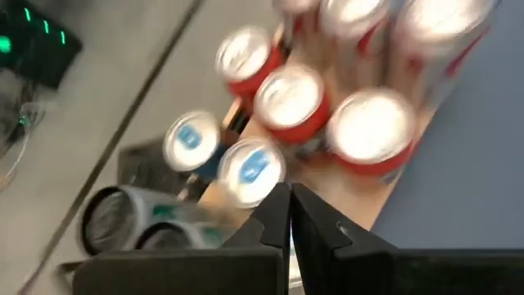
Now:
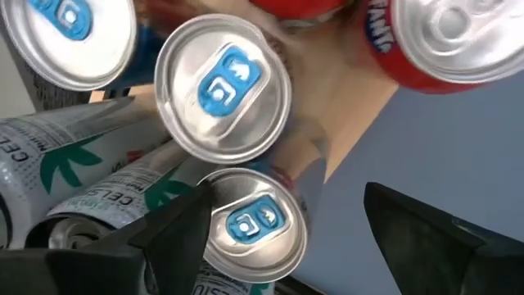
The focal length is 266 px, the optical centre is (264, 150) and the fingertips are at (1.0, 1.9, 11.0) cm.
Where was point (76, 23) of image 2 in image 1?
[191, 143]
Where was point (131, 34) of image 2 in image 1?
[212, 149]
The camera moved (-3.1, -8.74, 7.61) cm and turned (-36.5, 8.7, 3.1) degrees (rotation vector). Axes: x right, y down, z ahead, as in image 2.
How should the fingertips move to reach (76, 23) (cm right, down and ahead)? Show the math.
Same point in image 1: (191, 143)
Lens distortion: small
Without the rotation = (191, 143) rotated by (36.5, -8.7, -3.1) degrees = (111, -59)
Disparity in y = -59 - 23 = -82 px
Pixels from centre = -59 - 150 = -209 px
Depth = (focal length * move down - pixels from centre * move ahead) / disparity = (266 * (-8.74) - (-209) * 7.61) / (-82) = (-2324.84 - (-1590.49)) / (-82) = -734.35 / (-82) = 9.0 cm
Right of the camera = (x - centre x) * depth / focal length = (76 - 264) * 9.0 / 266 = -6.4 cm
Down from the camera = (y - centre y) * depth / focal length = (23 - 150) * 9.0 / 266 = -4.3 cm
Offset = (right, down, depth) - fingertips = (-6.4, -4.3, 9.0) - (1.0, 1.9, 11.0) = (-7.4, -6.2, -2.0) cm
Is that point where the fingertips would close? no
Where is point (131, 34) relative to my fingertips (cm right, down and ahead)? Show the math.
Same point in image 1: (212, 149)
Lens distortion: small
Without the rotation = (212, 149) rotated by (36.5, -8.7, -3.1) degrees = (142, -49)
Disparity in y = -49 - 34 = -83 px
Pixels from centre = -49 - 150 = -199 px
Depth = (focal length * move down - pixels from centre * move ahead) / disparity = (266 * (-8.74) - (-199) * 7.61) / (-83) = (-2324.84 - (-1514.39)) / (-83) = -810.45 / (-83) = 9.8 cm
Right of the camera = (x - centre x) * depth / focal length = (131 - 264) * 9.8 / 266 = -4.9 cm
Down from the camera = (y - centre y) * depth / focal length = (34 - 150) * 9.8 / 266 = -4.3 cm
Offset = (right, down, depth) - fingertips = (-4.9, -4.3, 9.8) - (1.0, 1.9, 11.0) = (-5.9, -6.2, -1.2) cm
Is that point where the fingertips would close? no
